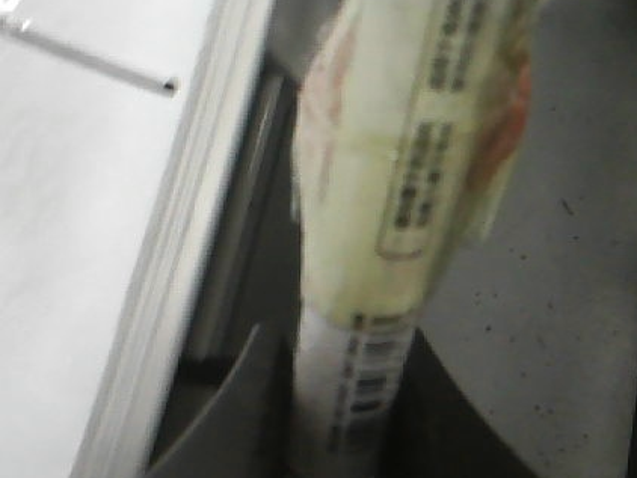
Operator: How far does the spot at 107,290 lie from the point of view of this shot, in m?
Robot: 0.223 m.
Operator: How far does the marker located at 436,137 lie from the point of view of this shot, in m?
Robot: 0.073 m.
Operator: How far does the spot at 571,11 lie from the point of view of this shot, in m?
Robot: 1.083 m.
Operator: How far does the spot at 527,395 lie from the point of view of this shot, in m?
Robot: 0.996 m.
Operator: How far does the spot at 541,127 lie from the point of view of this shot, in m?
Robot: 1.062 m.
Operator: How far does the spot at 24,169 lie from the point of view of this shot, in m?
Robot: 0.209 m.
